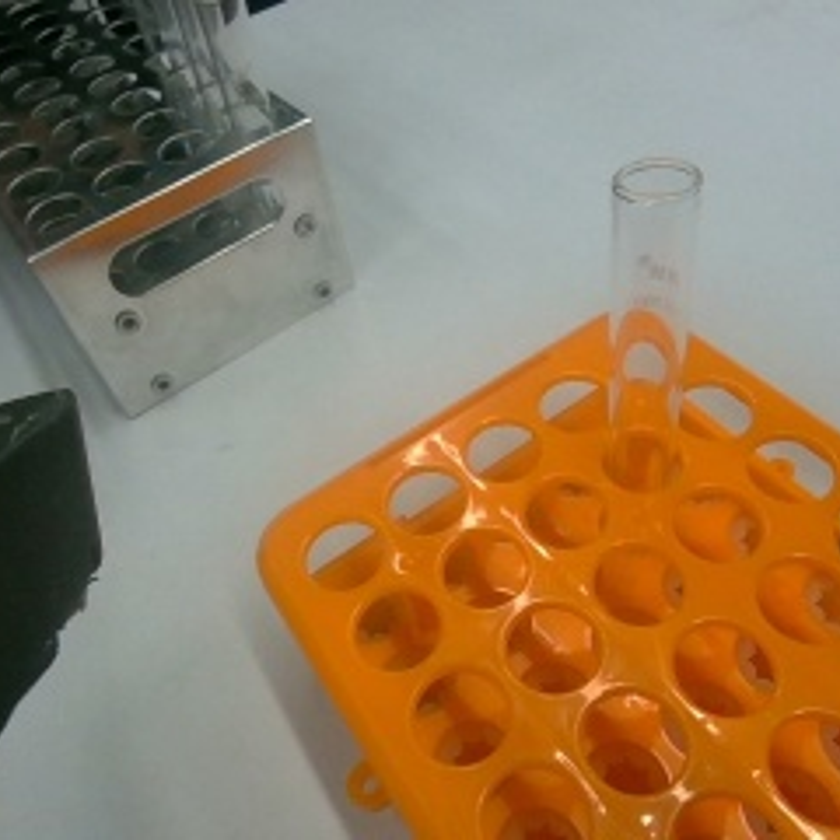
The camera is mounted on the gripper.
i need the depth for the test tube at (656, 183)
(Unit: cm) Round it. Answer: 13
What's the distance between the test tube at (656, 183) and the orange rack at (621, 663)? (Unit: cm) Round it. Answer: 9
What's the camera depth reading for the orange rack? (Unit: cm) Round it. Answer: 15
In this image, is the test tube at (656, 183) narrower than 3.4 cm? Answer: Yes.
